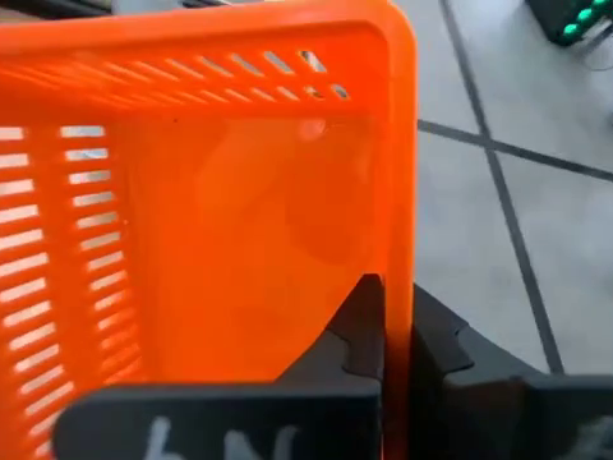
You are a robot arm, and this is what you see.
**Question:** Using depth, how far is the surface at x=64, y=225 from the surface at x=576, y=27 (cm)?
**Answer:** 286 centimetres

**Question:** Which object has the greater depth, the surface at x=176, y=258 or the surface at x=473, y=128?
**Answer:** the surface at x=473, y=128

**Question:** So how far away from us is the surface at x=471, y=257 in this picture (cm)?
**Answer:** 130 centimetres

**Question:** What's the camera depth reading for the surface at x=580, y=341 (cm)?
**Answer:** 126 centimetres

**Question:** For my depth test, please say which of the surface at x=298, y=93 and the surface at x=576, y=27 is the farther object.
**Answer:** the surface at x=576, y=27

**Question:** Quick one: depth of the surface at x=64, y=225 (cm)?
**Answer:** 18 centimetres

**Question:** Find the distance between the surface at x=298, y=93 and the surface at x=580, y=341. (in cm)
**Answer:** 150 centimetres

